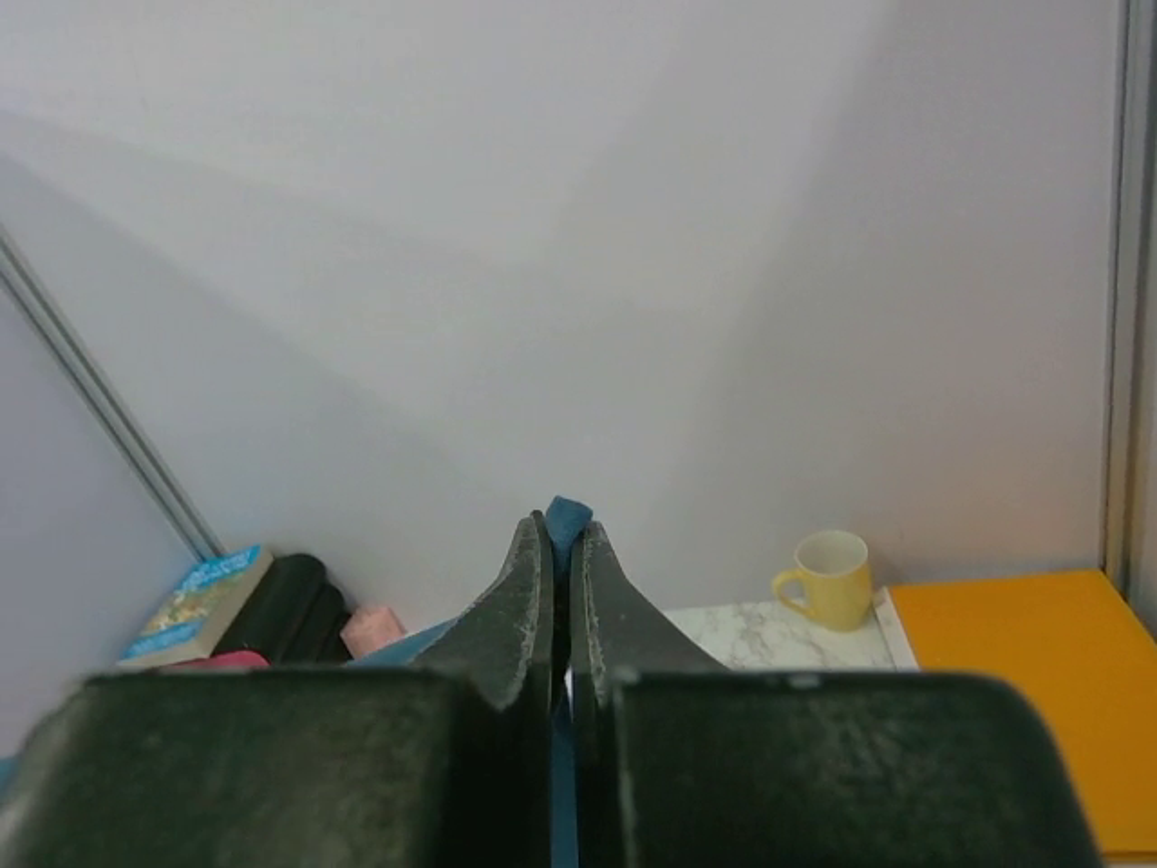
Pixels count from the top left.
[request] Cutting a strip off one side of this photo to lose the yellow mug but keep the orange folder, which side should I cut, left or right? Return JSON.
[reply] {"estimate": "left"}
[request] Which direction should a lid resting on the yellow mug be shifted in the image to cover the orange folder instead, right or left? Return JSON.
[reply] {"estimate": "right"}
